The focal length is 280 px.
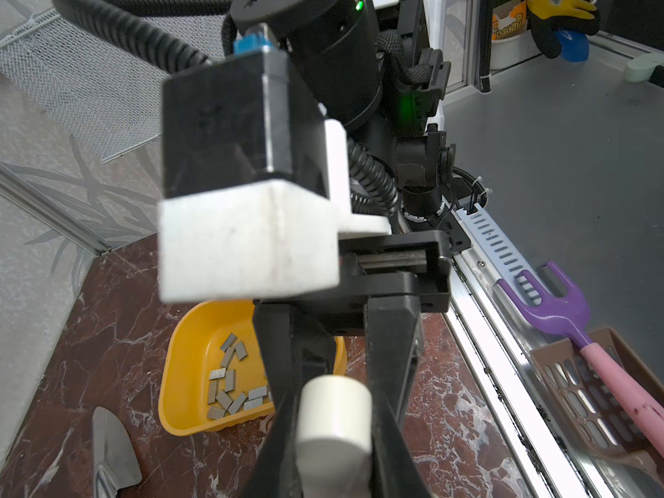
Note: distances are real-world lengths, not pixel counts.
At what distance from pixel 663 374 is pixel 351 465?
0.392 metres

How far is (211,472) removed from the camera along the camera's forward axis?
35.2 cm

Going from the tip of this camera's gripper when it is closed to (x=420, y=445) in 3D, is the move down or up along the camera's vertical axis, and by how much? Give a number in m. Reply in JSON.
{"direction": "down", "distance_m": 0.149}

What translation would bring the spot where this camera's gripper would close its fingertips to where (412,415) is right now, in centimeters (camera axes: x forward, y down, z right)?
(22.6, 12.8, 9.1)

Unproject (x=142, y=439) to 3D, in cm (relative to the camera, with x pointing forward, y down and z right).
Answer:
(40.4, 25.3, -27.0)

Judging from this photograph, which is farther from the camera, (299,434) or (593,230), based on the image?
(593,230)

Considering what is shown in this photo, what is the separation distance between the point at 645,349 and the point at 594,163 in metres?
0.280

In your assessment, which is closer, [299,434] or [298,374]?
[299,434]

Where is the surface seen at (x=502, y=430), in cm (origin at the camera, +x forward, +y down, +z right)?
(28.8, 17.7, 17.8)

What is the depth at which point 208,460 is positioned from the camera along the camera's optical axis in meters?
0.362

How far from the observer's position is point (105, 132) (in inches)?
20.25

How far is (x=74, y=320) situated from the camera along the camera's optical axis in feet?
1.953

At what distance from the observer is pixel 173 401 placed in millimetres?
364

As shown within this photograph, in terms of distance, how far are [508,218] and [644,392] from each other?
246mm

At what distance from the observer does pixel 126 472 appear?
0.367 metres

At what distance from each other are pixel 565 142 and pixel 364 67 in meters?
0.526

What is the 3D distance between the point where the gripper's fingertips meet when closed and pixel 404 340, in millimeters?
35

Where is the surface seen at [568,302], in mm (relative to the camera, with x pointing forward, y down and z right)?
(304, 56, 262)

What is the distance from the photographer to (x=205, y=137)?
0.182ft

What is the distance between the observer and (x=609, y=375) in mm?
254

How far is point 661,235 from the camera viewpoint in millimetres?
345

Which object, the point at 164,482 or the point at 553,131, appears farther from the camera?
the point at 553,131

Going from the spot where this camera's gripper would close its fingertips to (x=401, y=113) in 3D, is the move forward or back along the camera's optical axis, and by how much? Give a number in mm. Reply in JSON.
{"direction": "forward", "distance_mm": 98}

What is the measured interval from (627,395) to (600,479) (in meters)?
0.076

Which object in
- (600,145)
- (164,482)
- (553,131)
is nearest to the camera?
(164,482)

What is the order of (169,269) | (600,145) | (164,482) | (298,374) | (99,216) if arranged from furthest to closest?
(99,216), (600,145), (164,482), (298,374), (169,269)

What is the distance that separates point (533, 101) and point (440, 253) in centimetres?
63.3
